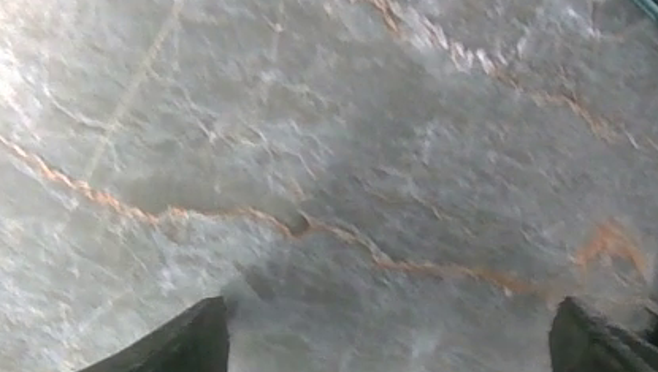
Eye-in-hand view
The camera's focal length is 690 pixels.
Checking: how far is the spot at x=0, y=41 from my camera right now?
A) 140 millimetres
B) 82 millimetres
A
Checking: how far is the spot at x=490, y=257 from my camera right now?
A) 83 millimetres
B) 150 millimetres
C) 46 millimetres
B
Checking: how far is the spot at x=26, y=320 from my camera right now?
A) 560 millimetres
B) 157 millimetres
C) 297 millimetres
B
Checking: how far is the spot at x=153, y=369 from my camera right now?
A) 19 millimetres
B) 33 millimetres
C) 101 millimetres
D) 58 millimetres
C
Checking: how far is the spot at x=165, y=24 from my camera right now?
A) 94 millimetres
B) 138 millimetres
B
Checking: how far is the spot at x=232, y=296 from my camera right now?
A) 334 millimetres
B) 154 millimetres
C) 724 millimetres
B
